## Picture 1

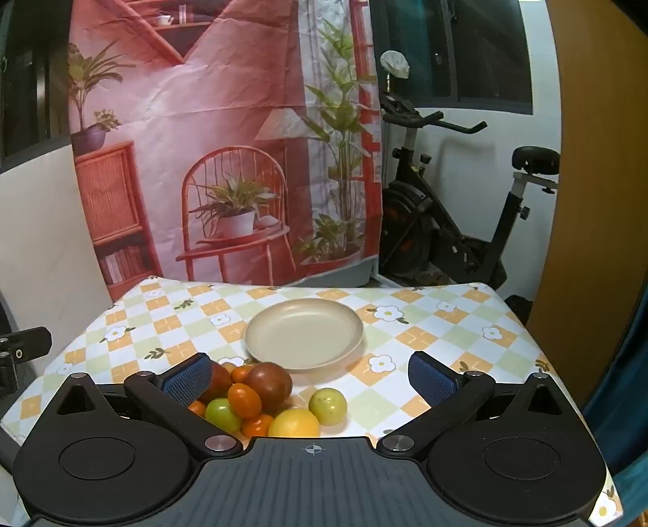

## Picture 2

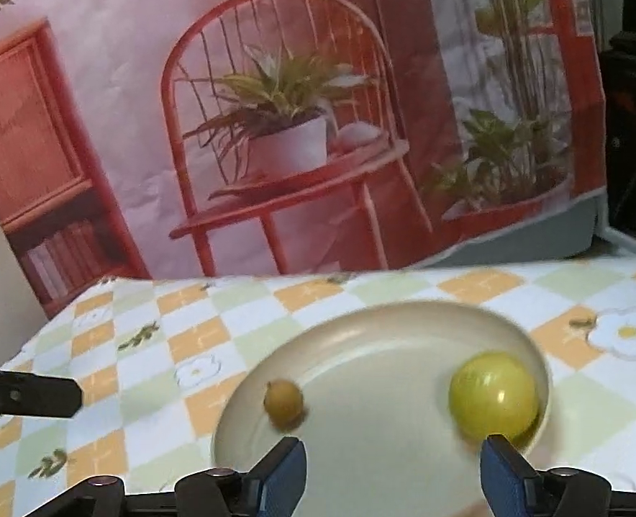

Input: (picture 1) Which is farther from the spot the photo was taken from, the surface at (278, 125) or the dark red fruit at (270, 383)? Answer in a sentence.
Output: For the surface at (278, 125) versus the dark red fruit at (270, 383), the deeper object is the surface at (278, 125).
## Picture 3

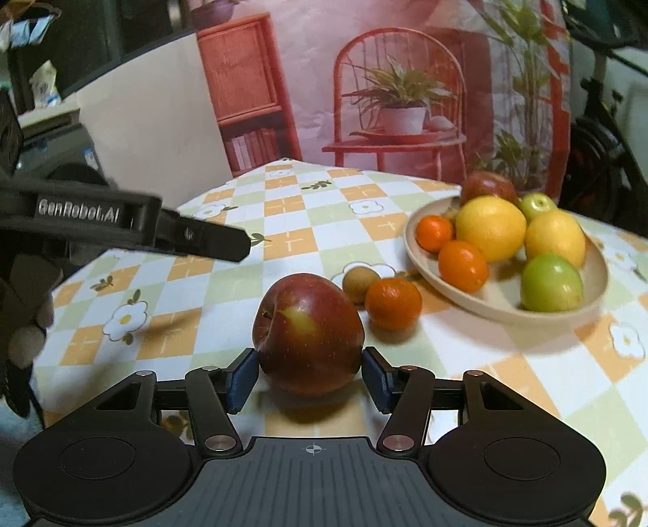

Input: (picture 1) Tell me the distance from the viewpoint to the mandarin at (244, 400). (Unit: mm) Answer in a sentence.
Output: From where the picture was taken, the mandarin at (244, 400) is about 317 millimeters away.
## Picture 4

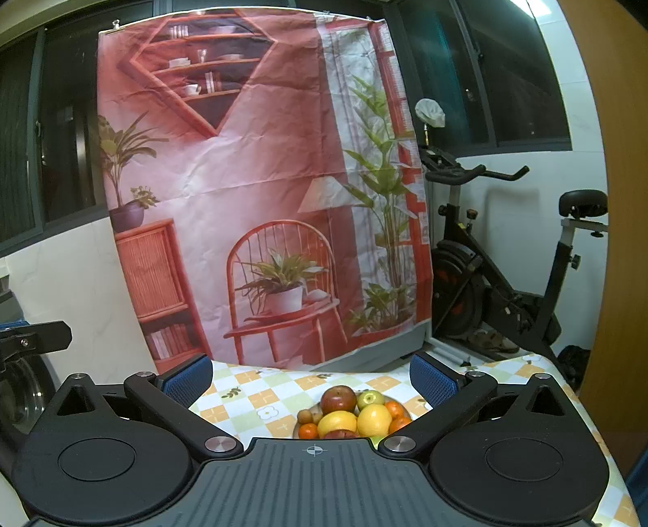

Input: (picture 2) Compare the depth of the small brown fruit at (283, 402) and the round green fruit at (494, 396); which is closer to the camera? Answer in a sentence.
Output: Of the round green fruit at (494, 396) and the small brown fruit at (283, 402), the one nearer the lens is the round green fruit.
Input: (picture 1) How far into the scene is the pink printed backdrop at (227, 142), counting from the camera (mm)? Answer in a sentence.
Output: By my estimate, the pink printed backdrop at (227, 142) is 943 millimeters from the camera.
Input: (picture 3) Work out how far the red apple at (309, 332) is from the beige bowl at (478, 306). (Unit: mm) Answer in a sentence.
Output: The Euclidean distance from the red apple at (309, 332) to the beige bowl at (478, 306) measures 124 millimeters.
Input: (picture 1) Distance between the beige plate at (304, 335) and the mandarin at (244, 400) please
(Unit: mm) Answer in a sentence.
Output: The Euclidean distance from the beige plate at (304, 335) to the mandarin at (244, 400) measures 211 millimeters.
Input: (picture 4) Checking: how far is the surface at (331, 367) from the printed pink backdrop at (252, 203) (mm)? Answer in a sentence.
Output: Measured in 3D, the distance from the surface at (331, 367) to the printed pink backdrop at (252, 203) is 738 millimeters.
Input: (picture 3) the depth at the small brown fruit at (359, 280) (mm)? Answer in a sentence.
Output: The distance from the camera to the small brown fruit at (359, 280) is 215 millimeters.
